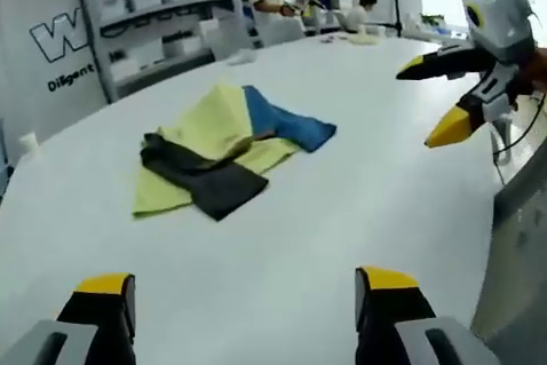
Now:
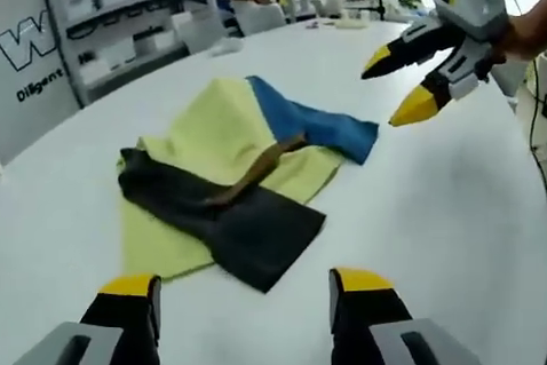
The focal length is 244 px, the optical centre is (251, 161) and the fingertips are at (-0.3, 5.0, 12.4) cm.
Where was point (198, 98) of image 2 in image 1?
[202, 100]
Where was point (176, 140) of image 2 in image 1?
[184, 129]
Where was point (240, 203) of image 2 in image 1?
[217, 169]
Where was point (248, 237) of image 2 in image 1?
[216, 189]
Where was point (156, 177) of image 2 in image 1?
[166, 152]
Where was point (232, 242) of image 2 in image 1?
[206, 190]
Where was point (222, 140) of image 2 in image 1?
[215, 130]
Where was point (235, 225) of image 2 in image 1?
[210, 182]
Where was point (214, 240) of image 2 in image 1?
[195, 190]
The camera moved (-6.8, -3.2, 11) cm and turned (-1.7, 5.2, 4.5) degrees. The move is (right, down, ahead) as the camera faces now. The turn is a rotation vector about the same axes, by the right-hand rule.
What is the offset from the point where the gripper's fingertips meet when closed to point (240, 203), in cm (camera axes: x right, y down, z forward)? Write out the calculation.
In image 1: (217, 169)
Lens distortion: small
Without the rotation = (217, 169) rotated by (1.7, -5.2, -4.5) degrees = (195, 165)
Shift in x = 195 - 240 = -45 px
Pixels from centre = 195 - 251 = -56 px
Depth = (focal length × move right - pixels from centre × move ahead) / shift = (244 × (-6.8) - (-56) × 11) / (-45) = (-1659.2 - (-616)) / (-45) = -1043.2 / (-45) = 23.2 cm
Right of the camera = (x - centre x) × depth / focal length = (240 - 251) × 23.2 / 244 = -1.0 cm
Down from the camera = (y - centre y) × depth / focal length = (203 - 161) × 23.2 / 244 = 4.0 cm
Offset = (right, down, depth) - fingertips = (-1.0, 4.0, 23.2) - (-0.3, 5.0, 12.4) = (-0.7, -1.0, 10.8) cm
Between the fingers? no
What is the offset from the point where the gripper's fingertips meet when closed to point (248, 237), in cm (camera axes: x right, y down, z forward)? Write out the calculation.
In image 1: (216, 189)
Lens distortion: small
Without the rotation = (216, 189) rotated by (1.7, -5.2, -4.5) degrees = (195, 186)
Shift in x = 195 - 248 = -53 px
Pixels from centre = 195 - 251 = -56 px
Depth = (focal length × move right - pixels from centre × move ahead) / shift = (244 × (-6.8) - (-56) × 11) / (-53) = (-1659.2 - (-616)) / (-53) = -1043.2 / (-53) = 19.7 cm
Right of the camera ≈ -0.2 cm
Down from the camera ≈ 6.3 cm
Offset = (right, down, depth) - fingertips = (-0.2, 6.3, 19.7) - (-0.3, 5.0, 12.4) = (0.1, 1.3, 7.3) cm
Between the fingers? no
